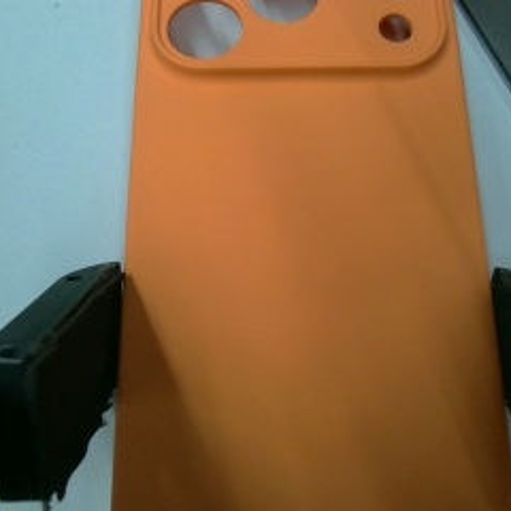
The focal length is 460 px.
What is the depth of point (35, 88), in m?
0.116
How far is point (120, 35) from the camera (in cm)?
12.0
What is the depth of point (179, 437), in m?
0.075
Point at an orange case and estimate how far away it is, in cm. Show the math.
Pixel: (309, 399)
Opposite edges: (126, 255), (484, 255)
Size in pixels = 484 - 126 = 358 px
Actual size: about 6.4 cm
Distance = focal length * actual size / size in pixels = 460 * 6.4 / 358 = 8.2 cm
